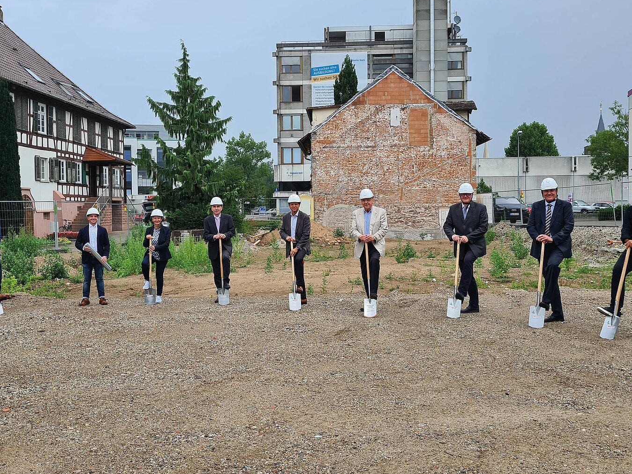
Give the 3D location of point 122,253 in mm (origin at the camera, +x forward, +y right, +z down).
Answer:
(17716, -5373, 450)

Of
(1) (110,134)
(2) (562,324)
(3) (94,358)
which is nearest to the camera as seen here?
(3) (94,358)

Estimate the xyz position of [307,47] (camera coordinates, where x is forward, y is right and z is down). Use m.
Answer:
(60.10, -0.79, -17.88)

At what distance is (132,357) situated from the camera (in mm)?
7163

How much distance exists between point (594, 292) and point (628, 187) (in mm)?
14511

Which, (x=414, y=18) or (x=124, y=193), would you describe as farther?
(x=414, y=18)

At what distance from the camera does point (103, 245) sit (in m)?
11.1

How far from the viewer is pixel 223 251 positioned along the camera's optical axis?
10.9 m

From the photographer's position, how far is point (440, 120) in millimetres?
26529

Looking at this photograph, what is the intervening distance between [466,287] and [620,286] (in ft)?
6.88

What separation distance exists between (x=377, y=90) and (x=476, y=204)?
17960 millimetres

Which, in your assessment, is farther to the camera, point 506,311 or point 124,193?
point 124,193

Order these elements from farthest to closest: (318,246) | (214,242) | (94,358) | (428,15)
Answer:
1. (428,15)
2. (318,246)
3. (214,242)
4. (94,358)

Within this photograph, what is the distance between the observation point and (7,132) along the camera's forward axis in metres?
24.9

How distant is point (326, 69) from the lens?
59.0 m

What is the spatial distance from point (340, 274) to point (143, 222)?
13.2 metres

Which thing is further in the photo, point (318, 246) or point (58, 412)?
point (318, 246)

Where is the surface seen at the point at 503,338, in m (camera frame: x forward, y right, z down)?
(7.91, 2.27, 1.23)

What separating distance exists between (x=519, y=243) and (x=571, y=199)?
10.3 m

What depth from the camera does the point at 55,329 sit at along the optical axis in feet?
29.1

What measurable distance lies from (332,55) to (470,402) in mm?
57194

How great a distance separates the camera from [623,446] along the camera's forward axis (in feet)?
14.4

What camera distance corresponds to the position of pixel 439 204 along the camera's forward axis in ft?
87.4
